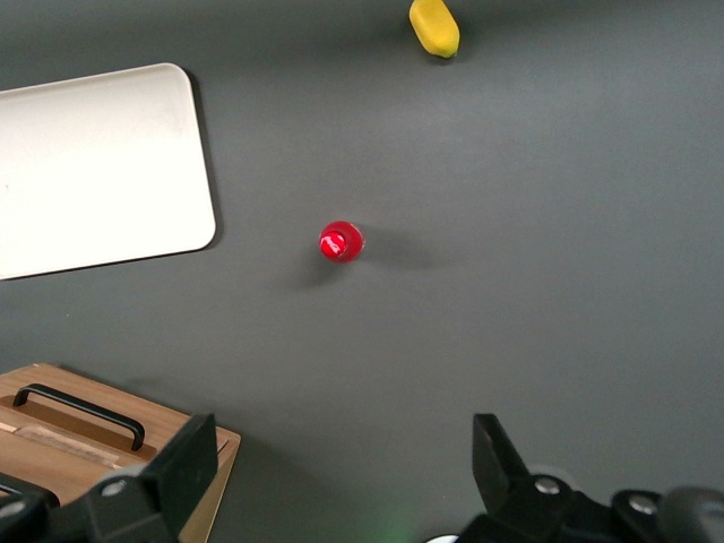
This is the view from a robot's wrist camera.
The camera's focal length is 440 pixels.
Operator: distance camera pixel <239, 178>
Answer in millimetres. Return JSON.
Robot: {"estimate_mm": 645}
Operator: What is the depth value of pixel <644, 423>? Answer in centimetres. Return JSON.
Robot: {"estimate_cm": 65.1}
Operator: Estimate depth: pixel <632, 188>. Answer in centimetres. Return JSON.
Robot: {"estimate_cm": 62.4}
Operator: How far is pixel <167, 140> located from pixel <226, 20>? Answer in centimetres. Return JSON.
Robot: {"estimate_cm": 19.4}
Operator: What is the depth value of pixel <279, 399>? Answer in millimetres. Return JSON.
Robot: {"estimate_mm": 670}
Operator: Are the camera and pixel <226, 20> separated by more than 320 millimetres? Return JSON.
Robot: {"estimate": true}
